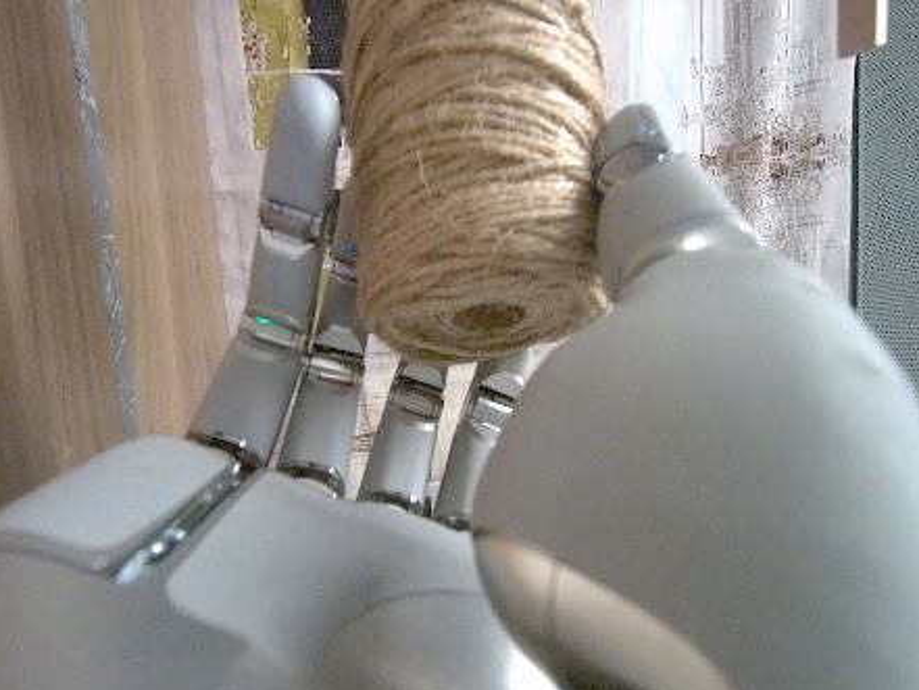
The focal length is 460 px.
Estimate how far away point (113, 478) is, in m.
0.067
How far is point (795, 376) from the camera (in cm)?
4.9
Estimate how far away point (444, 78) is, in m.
0.091
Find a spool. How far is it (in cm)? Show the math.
Pixel: (469, 167)
Endpoints: (352, 182), (593, 180)
Span in the image = √((593 − 352)² + (182 − 180)²) = 241 px
Actual span ≈ 5.1 cm
Distance from the camera = focal length × actual span / span in the image = 460 × 5.1 / 241 = 9.7 cm
